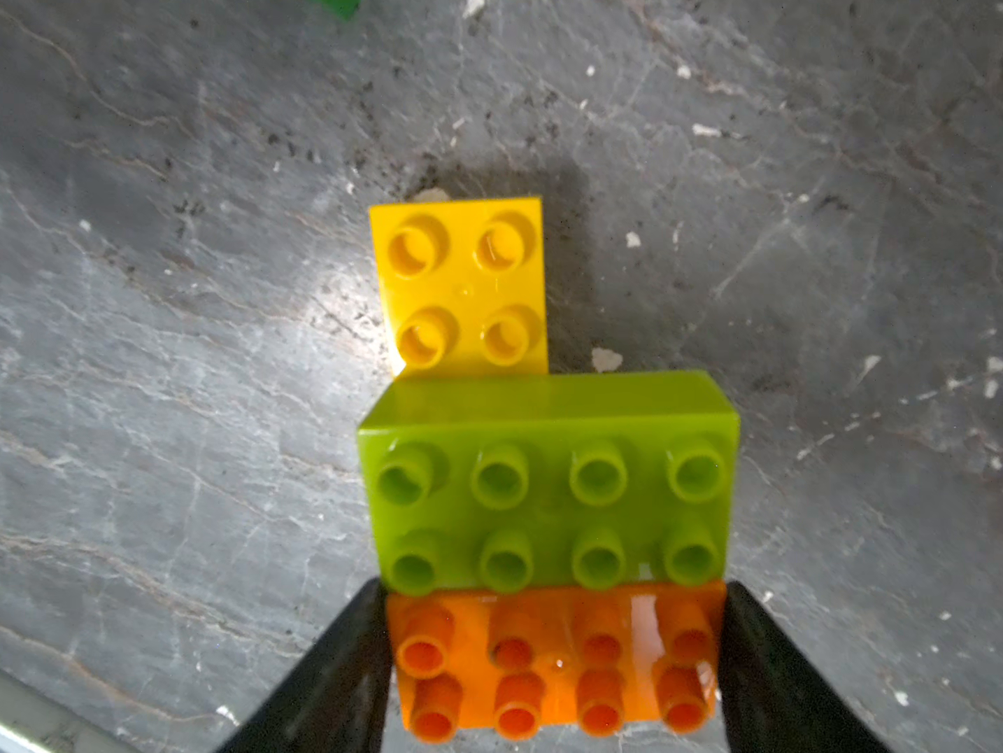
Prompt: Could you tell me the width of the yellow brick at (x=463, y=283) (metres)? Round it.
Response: 0.03

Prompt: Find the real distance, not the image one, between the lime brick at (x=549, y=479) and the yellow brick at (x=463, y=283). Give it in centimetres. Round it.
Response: 4

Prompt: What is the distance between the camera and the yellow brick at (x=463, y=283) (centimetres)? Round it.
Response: 9

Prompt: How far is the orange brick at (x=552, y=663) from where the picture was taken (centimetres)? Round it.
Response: 9

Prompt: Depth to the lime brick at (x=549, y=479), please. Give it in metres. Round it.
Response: 0.08

